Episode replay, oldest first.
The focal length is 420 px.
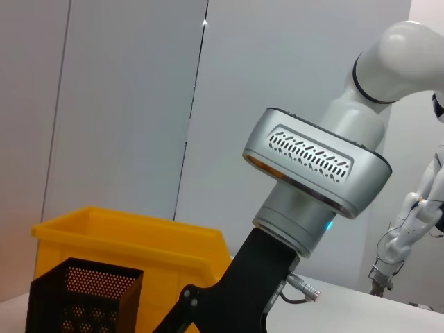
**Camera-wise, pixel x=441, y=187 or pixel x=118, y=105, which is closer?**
Pixel x=118, y=105.

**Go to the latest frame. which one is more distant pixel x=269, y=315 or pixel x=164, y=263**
Pixel x=269, y=315.

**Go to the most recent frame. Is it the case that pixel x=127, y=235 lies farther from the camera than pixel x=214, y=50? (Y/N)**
N.

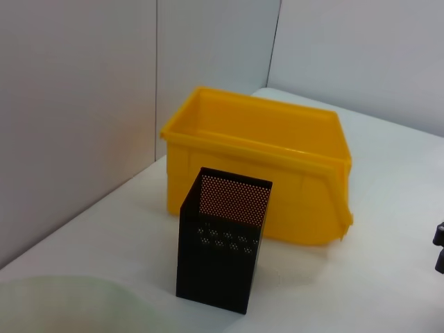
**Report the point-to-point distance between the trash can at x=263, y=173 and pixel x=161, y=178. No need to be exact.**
Roughly 19 cm.

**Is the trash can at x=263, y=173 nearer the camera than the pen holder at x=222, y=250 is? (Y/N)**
N.

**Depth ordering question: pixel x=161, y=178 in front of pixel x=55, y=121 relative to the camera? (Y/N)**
N.

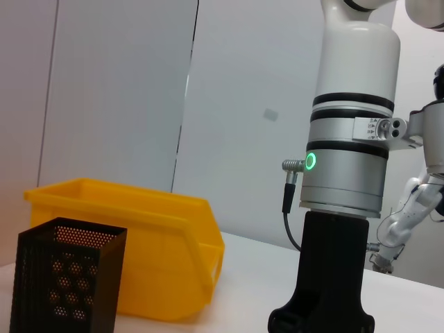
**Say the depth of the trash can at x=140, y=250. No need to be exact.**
Roughly 46 cm.

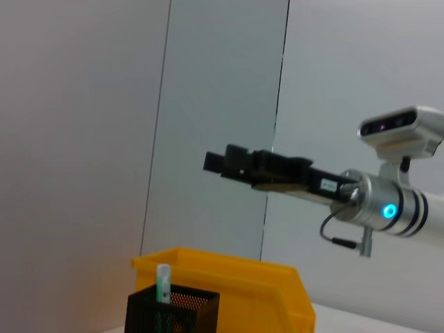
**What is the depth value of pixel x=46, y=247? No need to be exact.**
Roughly 52 cm.

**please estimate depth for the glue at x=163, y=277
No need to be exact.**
Roughly 45 cm.

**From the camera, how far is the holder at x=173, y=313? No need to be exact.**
Roughly 39 cm.

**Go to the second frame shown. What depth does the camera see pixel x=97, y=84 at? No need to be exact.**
Roughly 46 cm.

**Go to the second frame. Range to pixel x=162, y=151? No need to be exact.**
Roughly 64 cm.

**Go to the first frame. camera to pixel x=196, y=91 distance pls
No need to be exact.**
Roughly 92 cm.

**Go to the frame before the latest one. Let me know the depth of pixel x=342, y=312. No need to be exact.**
Roughly 34 cm.

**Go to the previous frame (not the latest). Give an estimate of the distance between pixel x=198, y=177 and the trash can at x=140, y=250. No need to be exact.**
Roughly 50 cm.

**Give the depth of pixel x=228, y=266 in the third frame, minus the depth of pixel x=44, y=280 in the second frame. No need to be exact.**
35 cm.

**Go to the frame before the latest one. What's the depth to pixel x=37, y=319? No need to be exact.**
Roughly 36 cm.

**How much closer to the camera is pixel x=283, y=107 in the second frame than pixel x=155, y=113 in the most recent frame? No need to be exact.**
12 cm.

